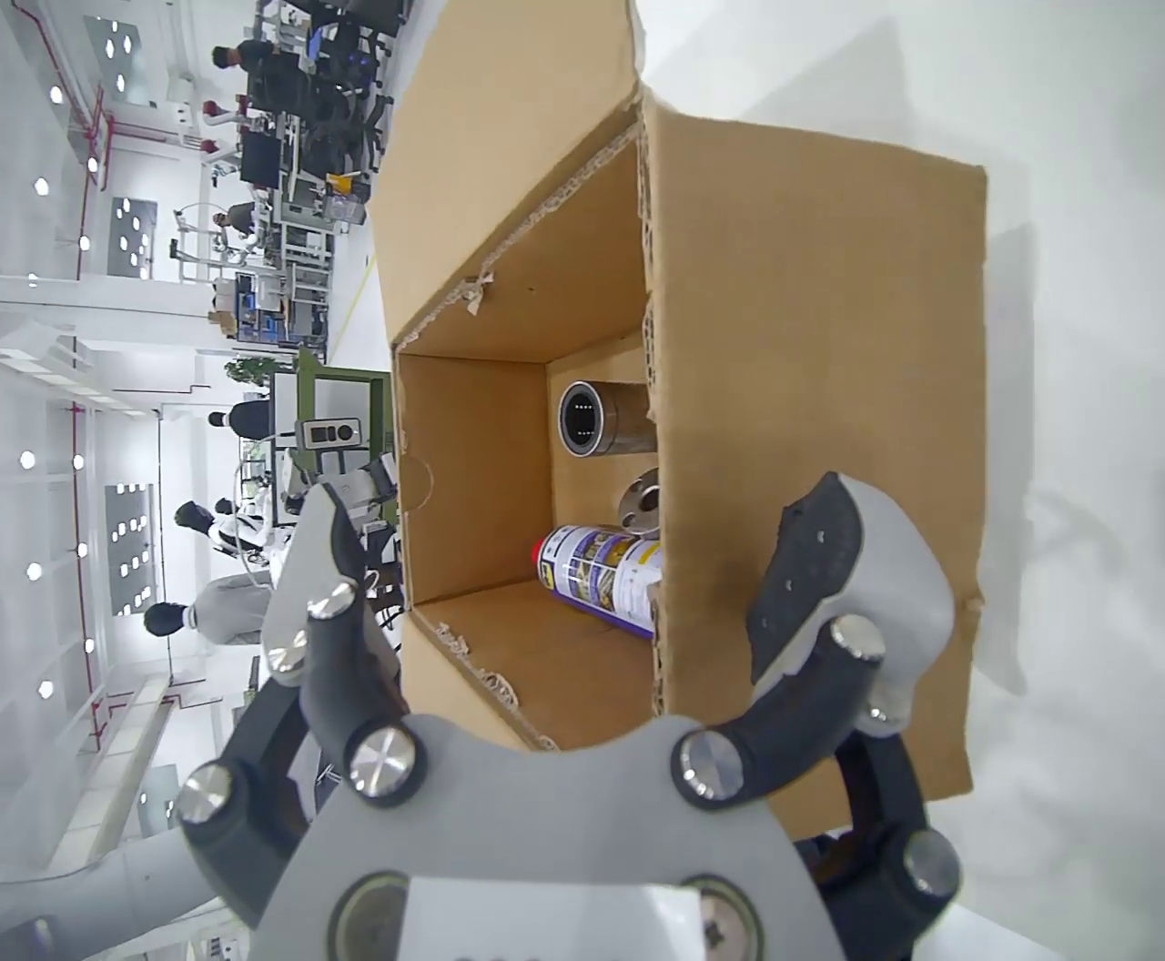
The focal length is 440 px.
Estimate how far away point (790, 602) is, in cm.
8.1
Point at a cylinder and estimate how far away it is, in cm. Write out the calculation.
Position in the image: (584, 409)
Opposite edges: (607, 382), (607, 454)
Size in pixels = 454 - 382 = 72 px
Physical size: about 4.6 cm
Distance = focal length * physical size / size in pixels = 440 * 4.6 / 72 = 28.1 cm
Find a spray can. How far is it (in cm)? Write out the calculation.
Position in the image: (604, 571)
Opposite edges: (588, 612), (610, 530)
Size in pixels = sqrt((610 - 588)^2 + (612 - 530)^2) = 85 px
Physical size: about 5.9 cm
Distance = focal length * physical size / size in pixels = 440 * 5.9 / 85 = 30.5 cm
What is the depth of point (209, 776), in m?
0.06
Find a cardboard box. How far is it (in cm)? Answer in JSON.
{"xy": [790, 288], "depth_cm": 11.9}
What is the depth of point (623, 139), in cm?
13.5
